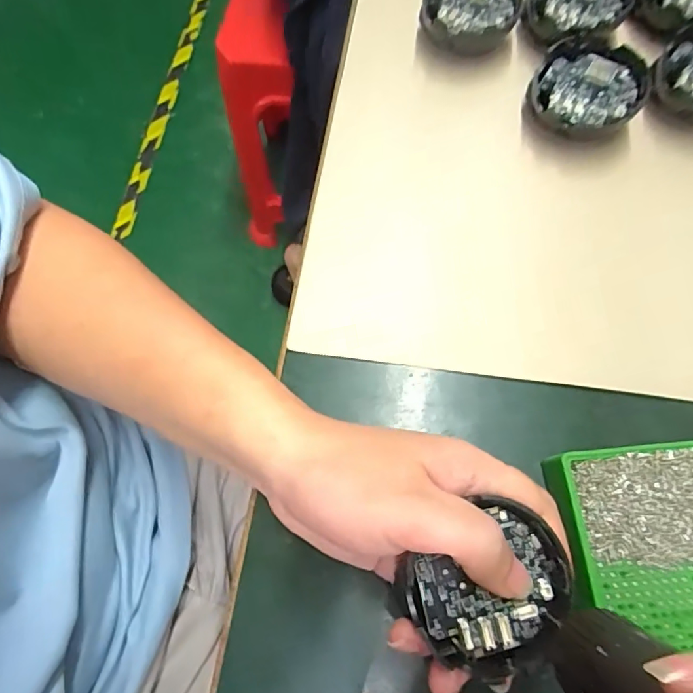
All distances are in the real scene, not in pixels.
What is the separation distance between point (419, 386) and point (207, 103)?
140.0 cm

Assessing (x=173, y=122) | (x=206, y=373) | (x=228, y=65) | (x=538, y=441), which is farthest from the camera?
(x=173, y=122)

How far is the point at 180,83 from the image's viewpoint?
4.740ft

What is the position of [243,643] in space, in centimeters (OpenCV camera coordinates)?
(-5.4, 15.5, 24.9)

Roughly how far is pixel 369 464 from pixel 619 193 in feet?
0.882

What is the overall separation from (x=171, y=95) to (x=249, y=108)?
70.9cm

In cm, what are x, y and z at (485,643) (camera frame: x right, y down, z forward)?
(5.9, 12.5, 20.1)

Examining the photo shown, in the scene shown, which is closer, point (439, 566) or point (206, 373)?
point (439, 566)

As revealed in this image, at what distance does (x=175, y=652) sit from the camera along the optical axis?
0.351 meters

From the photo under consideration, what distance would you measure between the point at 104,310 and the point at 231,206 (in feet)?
3.497

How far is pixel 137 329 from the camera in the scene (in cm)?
25.0

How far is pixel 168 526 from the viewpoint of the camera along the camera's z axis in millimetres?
366

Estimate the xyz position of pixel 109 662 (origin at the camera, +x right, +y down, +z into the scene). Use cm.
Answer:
(-16.0, 21.3, 32.1)

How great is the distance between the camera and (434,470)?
0.205 metres

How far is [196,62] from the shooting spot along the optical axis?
1.461 metres

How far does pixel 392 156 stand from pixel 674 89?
20.9 cm

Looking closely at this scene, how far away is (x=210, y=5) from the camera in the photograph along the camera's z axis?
1.516 meters

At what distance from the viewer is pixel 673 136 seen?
0.325 metres

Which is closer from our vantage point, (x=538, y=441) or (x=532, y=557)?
(x=532, y=557)

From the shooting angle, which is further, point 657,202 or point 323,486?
point 657,202

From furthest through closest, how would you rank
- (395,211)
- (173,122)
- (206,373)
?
(173,122) > (395,211) > (206,373)

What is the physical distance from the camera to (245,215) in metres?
1.224

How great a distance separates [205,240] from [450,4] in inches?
40.60
